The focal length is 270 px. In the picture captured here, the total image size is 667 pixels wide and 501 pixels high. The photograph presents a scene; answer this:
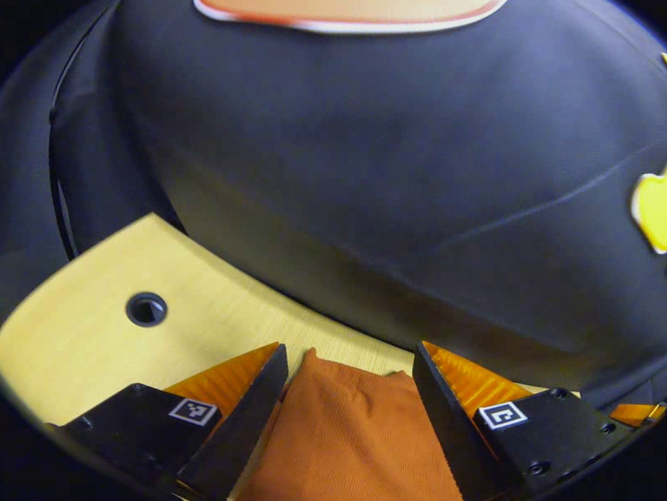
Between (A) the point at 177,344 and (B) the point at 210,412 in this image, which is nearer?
(B) the point at 210,412

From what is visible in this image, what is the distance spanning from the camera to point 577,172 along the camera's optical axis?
0.10 meters

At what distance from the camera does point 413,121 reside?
0.12 meters

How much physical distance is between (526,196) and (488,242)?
1.77 inches

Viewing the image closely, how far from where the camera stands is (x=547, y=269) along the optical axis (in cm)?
15.2

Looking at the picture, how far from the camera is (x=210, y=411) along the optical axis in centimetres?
6.9

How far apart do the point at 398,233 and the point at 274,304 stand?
244 mm

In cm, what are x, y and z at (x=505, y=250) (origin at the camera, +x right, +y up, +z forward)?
(11.7, -0.1, 15.5)

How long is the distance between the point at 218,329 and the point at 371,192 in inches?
10.92

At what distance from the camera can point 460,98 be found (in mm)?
104

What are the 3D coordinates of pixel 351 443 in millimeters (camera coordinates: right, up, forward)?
(14, -257, 232)

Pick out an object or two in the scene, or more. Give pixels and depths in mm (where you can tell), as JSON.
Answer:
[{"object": "orange garment", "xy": [353, 445], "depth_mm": 230}, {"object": "desk", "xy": [79, 338]}]

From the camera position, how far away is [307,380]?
0.893 feet

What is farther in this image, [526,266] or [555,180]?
[526,266]

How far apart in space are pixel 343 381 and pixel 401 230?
0.23 m

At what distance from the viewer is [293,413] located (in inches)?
9.56

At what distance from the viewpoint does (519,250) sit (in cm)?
15.1

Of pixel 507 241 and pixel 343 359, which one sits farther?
pixel 343 359
